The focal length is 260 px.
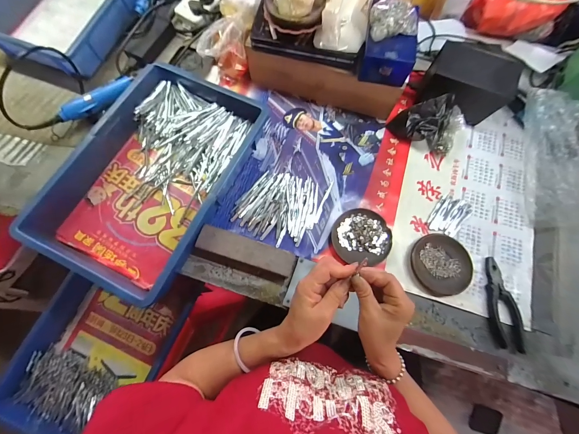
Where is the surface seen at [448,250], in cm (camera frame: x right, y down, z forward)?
(31.3, 6.7, 50.8)

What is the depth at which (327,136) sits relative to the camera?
0.593m

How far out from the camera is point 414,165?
0.575 m

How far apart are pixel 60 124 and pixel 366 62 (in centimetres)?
64.8

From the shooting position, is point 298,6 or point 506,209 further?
point 506,209

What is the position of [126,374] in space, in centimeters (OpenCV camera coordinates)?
(-37.5, 36.4, 59.3)

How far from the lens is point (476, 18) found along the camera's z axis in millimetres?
691

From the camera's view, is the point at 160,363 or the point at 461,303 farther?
the point at 160,363

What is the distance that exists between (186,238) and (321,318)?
0.861ft

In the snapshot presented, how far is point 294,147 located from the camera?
0.585 meters

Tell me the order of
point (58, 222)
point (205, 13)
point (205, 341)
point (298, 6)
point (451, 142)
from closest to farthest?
point (298, 6) < point (58, 222) < point (451, 142) < point (205, 13) < point (205, 341)

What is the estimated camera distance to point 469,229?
532 millimetres

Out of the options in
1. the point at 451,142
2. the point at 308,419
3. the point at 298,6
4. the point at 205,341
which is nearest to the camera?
the point at 308,419

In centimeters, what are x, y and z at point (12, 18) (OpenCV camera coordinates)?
(-68.6, -49.2, 63.7)

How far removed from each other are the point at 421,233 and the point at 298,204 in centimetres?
25.7

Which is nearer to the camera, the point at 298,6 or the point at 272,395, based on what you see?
the point at 272,395

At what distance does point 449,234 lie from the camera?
20.68 inches

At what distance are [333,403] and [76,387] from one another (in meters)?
0.580

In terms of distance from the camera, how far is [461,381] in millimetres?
904

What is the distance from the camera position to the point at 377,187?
1.829 feet

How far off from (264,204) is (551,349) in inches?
23.11

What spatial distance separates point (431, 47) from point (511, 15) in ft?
0.612

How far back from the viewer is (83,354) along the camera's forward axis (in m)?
0.610
